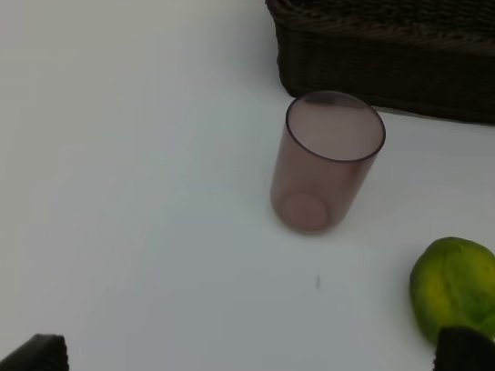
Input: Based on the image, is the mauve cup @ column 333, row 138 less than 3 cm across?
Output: no
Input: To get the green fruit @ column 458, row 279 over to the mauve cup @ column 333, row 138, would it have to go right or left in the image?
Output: left
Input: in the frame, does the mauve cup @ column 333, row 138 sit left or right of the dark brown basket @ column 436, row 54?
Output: left
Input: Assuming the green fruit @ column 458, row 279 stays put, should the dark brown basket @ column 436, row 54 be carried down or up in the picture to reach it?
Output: down
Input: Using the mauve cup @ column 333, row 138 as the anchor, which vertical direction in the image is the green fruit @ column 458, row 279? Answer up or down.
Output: down
